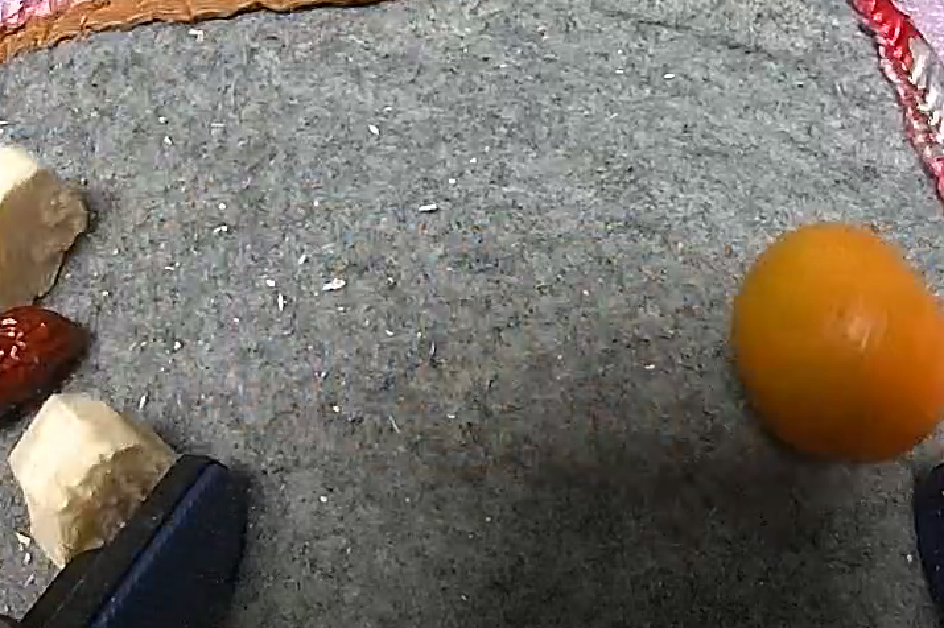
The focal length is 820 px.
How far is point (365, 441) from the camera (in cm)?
11.6
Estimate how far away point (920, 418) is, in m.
0.099
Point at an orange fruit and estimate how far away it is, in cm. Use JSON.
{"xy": [844, 341], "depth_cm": 9.9}
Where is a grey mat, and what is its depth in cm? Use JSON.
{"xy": [501, 144], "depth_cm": 14.7}
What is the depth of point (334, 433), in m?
0.116
